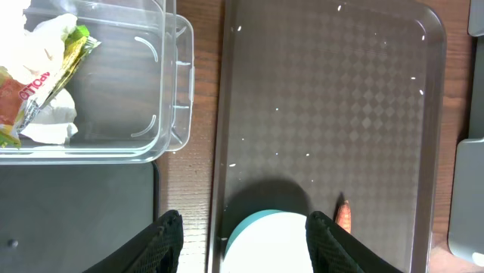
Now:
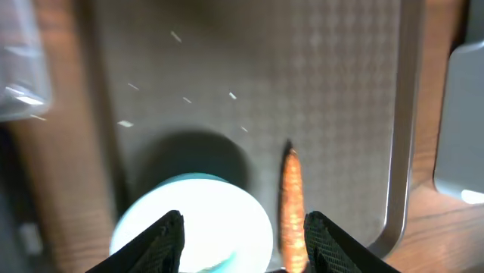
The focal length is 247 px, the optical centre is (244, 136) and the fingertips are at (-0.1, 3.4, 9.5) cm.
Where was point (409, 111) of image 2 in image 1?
[430, 182]
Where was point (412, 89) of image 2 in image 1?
[432, 165]
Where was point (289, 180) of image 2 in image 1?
[342, 224]
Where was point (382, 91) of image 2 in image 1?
[410, 164]
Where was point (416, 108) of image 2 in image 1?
[435, 180]
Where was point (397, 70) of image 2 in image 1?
[421, 150]
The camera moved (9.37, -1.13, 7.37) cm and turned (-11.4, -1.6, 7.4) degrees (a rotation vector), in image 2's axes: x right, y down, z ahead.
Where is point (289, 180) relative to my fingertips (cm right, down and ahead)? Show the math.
In image 1: (342, 224)
Lens distortion: small
With the camera's turn undone = (342, 224) rotated by (11.4, 1.6, -7.4) degrees = (353, 159)
Shift in x = 353 - 289 = 64 px
Pixels from centre = 353 - 244 = 109 px
Depth = (focal length * move right - pixels from centre * move ahead) / shift = (247 * 9.37 - 109 * 7.37) / 64 = (2314.39 - 803.33) / 64 = 1511.06 / 64 = 23.6 cm
Right of the camera = (x - centre x) * depth / focal length = (289 - 244) * 23.6 / 247 = 4.3 cm
Down from the camera = (y - centre y) * depth / focal length = (180 - 136) * 23.6 / 247 = 4.2 cm
From the fingertips = (right, down, depth) - fingertips = (4.3, 4.2, 23.6) - (-0.1, 3.4, 9.5) = (4.4, 0.8, 14.1) cm
Would the fingertips close on that exact spot? no
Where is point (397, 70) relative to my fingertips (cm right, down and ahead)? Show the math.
In image 1: (421, 150)
Lens distortion: small
With the camera's turn undone = (421, 150) rotated by (11.4, 1.6, -7.4) degrees = (432, 76)
Shift in x = 432 - 397 = 35 px
Pixels from centre = 432 - 244 = 188 px
Depth = (focal length * move right - pixels from centre * move ahead) / shift = (247 * 9.37 - 188 * 7.37) / 35 = (2314.39 - 1385.56) / 35 = 928.83 / 35 = 26.5 cm
Right of the camera ~ 16.6 cm
Down from the camera ~ -7.1 cm
From the fingertips = (right, down, depth) - fingertips = (16.6, -7.1, 26.5) - (-0.1, 3.4, 9.5) = (16.7, -10.5, 17.0) cm
Would the fingertips close on that exact spot? no
